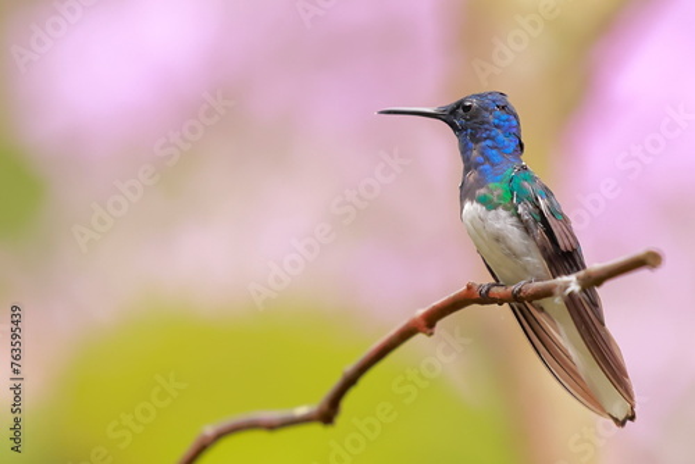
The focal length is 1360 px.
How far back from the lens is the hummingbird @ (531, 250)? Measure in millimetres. 346 mm.
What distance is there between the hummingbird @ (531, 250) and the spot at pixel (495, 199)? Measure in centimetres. 1.6 cm.
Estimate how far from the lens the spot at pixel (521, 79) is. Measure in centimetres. 47.1 cm.
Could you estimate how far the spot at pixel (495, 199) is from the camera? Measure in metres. 0.344 m.
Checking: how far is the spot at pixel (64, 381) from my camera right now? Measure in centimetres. 43.1 cm.
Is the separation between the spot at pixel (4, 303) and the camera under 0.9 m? Yes.
